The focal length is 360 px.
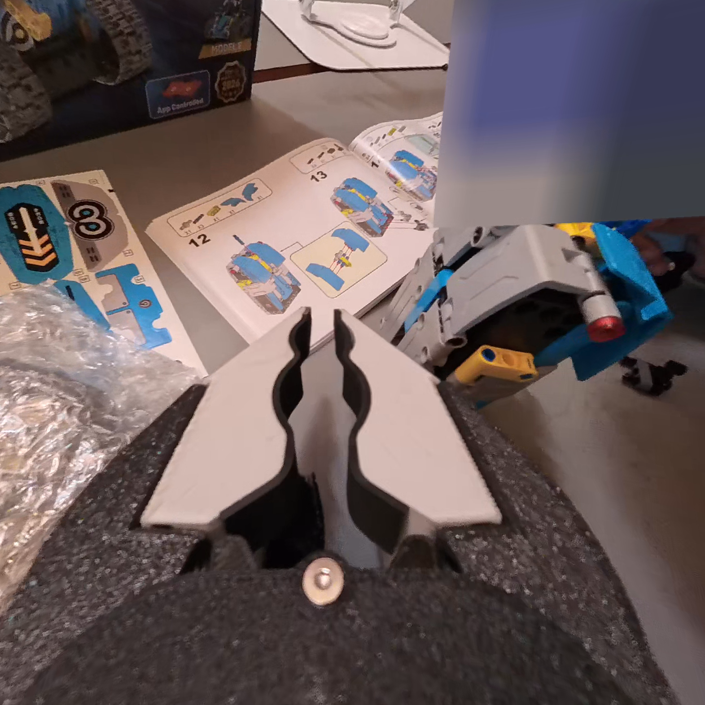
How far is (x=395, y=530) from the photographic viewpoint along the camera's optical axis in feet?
0.235

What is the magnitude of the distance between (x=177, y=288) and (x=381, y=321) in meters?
0.117

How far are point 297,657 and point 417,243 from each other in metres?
0.237

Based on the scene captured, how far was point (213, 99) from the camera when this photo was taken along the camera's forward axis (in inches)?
11.19

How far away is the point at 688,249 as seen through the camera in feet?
0.908

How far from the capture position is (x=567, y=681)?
0.045m

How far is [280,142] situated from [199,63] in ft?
0.246

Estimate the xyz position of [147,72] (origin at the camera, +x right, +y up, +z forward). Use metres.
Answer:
(-0.140, 0.189, 0.231)

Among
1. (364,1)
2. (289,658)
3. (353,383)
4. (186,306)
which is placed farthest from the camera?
(364,1)

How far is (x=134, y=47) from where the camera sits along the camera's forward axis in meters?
0.215

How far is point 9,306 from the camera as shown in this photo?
0.452 ft

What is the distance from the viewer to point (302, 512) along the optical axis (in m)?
0.157

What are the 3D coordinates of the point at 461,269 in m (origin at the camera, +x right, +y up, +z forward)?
(0.038, 0.030, 0.131)

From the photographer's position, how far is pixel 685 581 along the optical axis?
0.193 metres

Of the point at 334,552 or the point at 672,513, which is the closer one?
the point at 334,552

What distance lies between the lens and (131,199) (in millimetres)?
219

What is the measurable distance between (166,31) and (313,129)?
12.6 cm

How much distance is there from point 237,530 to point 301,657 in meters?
0.025

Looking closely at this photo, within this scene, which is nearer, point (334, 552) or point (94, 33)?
point (334, 552)

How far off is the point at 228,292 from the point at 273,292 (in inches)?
1.01

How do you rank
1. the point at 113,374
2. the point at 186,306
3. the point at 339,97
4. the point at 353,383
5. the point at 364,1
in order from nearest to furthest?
the point at 353,383
the point at 113,374
the point at 186,306
the point at 339,97
the point at 364,1

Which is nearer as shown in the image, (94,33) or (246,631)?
(246,631)

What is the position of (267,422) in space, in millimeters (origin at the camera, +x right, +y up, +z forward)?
(-20, -16, 82)
